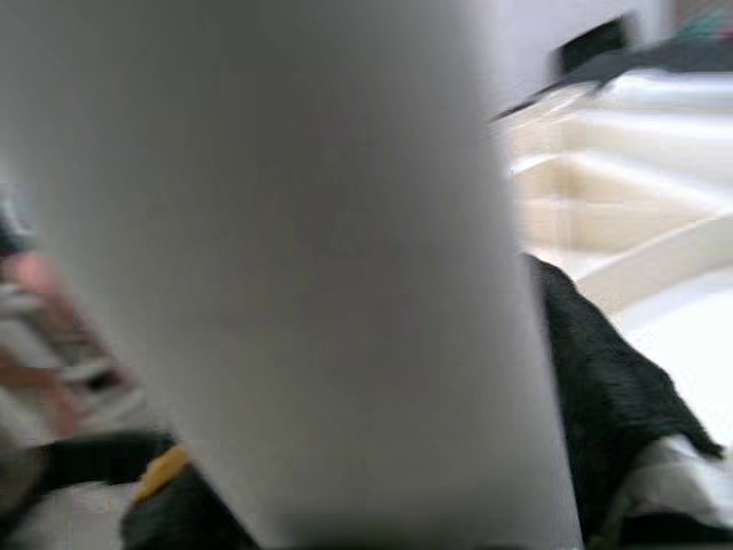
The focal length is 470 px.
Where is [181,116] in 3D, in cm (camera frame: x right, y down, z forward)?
(-1.9, -1.6, 4.6)

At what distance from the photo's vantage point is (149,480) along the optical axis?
0.234 feet

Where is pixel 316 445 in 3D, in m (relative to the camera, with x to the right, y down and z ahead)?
(-0.007, 0.024, 0.064)

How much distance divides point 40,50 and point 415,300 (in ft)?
0.150

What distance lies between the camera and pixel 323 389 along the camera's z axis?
0.195 feet

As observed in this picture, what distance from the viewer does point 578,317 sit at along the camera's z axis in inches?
2.83

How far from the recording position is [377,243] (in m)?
0.052

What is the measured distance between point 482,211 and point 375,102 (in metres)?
0.019

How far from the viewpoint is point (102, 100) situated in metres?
0.046

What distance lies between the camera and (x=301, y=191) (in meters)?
0.049

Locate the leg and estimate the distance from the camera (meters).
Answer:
[288, 288], 0.053 meters

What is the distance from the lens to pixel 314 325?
5.5 cm

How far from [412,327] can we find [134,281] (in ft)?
0.111

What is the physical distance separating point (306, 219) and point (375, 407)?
1.06 inches

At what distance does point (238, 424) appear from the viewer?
2.51 inches
